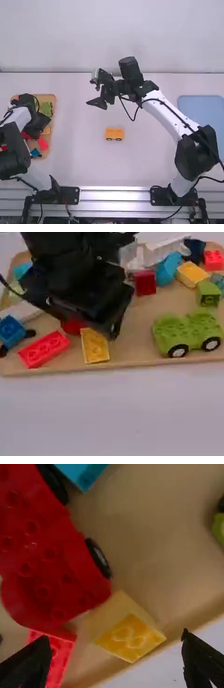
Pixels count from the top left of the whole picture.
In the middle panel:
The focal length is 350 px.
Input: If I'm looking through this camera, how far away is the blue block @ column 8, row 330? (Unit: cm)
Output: 49.4
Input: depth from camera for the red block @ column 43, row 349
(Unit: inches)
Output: 19.1
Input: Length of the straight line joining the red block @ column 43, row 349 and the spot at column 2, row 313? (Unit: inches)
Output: 3.7
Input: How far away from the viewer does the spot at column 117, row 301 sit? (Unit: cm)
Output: 38.7
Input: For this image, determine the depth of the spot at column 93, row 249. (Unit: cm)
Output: 41.2
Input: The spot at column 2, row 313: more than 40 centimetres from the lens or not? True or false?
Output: True
